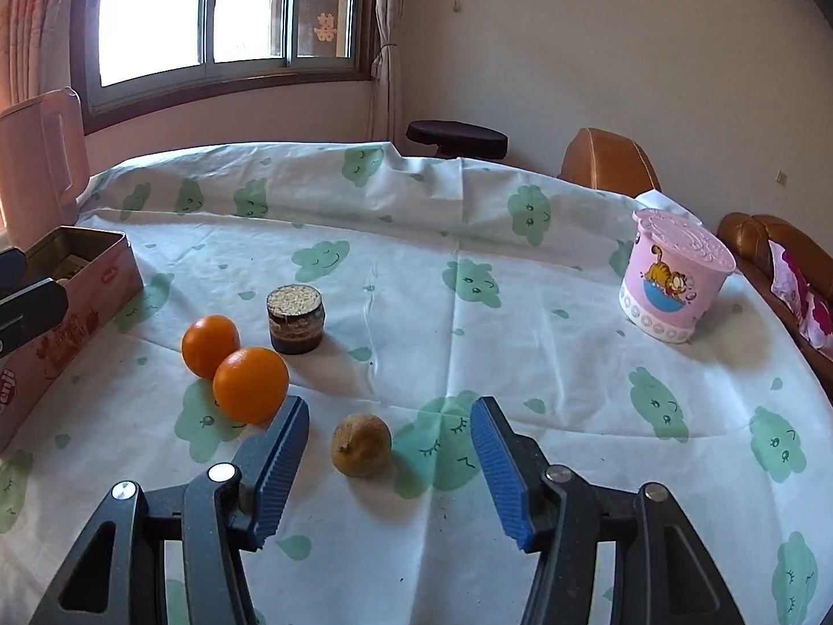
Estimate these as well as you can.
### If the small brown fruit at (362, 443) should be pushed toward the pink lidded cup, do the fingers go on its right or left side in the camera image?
Left

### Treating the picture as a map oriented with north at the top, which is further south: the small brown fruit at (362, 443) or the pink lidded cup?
The small brown fruit

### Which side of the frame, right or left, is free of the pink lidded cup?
Left

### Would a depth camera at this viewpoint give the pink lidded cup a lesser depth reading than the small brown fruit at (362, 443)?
No

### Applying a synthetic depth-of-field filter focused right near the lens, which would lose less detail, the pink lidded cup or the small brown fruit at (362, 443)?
The small brown fruit

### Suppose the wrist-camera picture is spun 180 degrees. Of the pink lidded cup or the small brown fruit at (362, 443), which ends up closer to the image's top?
The small brown fruit

